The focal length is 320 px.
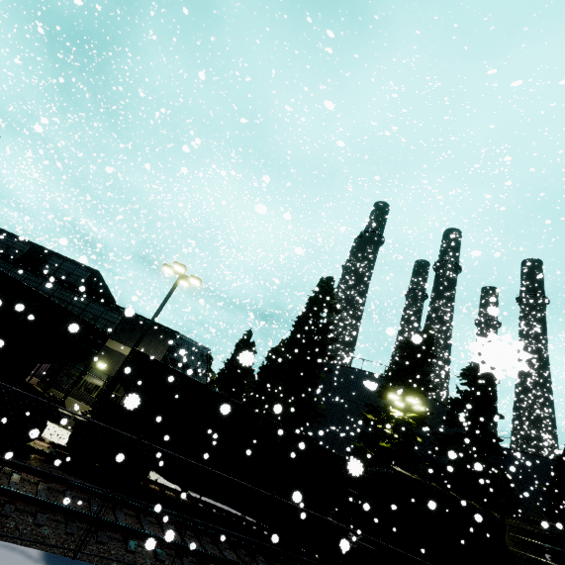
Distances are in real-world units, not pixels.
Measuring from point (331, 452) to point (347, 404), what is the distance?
14.6m

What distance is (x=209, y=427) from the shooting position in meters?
12.9

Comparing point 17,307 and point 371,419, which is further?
point 371,419

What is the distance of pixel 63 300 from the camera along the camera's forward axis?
2183 centimetres

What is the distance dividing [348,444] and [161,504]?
19200mm

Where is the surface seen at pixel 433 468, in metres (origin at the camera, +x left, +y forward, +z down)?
(-11.46, 24.52, 14.20)

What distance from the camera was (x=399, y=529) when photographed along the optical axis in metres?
14.9

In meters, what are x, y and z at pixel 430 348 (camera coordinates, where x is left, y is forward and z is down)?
(-11.46, 24.91, 5.22)

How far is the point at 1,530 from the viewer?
5618mm

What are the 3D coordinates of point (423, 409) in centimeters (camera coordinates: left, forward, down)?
(-948, 2179, 864)

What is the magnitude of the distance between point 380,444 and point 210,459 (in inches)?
527

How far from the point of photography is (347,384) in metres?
30.2

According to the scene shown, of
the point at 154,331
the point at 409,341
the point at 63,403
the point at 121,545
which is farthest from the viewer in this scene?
the point at 409,341

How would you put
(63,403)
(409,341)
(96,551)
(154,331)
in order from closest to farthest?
(96,551)
(63,403)
(154,331)
(409,341)

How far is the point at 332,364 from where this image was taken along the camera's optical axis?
32.1 m

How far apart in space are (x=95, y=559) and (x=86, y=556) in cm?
19

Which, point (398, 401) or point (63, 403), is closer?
point (63, 403)

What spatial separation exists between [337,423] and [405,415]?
849 cm

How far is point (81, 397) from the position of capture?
19.1 m

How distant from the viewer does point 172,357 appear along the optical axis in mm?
22889

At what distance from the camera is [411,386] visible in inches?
910

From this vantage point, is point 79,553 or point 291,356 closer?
point 79,553

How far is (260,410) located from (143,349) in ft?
35.9
